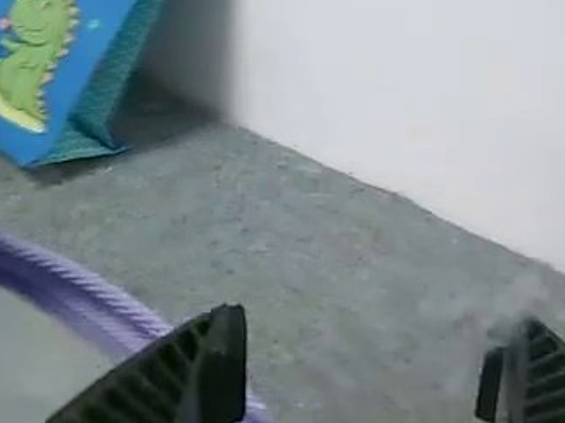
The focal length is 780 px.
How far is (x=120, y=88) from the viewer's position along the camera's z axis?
21.70 inches

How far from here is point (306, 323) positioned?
0.425 metres

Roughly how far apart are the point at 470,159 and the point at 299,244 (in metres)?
0.128

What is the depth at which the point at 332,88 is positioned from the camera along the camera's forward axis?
56.2cm

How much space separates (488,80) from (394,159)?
0.100 metres

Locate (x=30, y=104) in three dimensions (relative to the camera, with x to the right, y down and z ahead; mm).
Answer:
(-176, -75, 548)

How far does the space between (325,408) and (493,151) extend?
20.8 centimetres

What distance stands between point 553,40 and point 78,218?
30.6 cm

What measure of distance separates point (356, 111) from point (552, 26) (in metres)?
0.162

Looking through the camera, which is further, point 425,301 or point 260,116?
point 260,116

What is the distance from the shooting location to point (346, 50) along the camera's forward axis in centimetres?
53.9

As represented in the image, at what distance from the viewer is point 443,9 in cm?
47.4

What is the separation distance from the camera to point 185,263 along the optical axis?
1.519ft

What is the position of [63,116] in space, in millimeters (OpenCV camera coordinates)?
(-149, -65, 533)

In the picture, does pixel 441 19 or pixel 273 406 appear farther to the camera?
pixel 441 19

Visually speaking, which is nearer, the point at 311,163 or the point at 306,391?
the point at 306,391

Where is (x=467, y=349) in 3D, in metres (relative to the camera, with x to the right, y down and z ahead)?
(0.098, 0.073, 0.413)

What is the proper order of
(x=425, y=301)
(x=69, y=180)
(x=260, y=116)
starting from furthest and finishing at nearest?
(x=260, y=116) > (x=69, y=180) > (x=425, y=301)

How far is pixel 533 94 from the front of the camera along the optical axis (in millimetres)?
457

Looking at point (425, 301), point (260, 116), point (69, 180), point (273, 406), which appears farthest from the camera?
point (260, 116)

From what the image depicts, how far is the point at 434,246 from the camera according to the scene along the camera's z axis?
483 millimetres

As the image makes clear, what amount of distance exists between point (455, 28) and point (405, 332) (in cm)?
19.0

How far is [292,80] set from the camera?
1.919 feet
